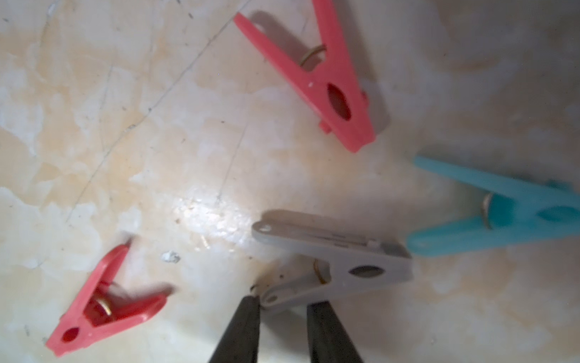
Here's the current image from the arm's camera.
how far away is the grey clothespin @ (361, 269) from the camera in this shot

Approximately 86 mm.

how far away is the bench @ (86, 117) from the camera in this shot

Approximately 93 mm.

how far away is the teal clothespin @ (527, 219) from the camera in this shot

Approximately 76 mm.

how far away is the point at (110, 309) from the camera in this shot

Approximately 101 mm.

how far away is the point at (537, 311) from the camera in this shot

Approximately 92 mm.

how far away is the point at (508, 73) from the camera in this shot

Approximately 79 mm.

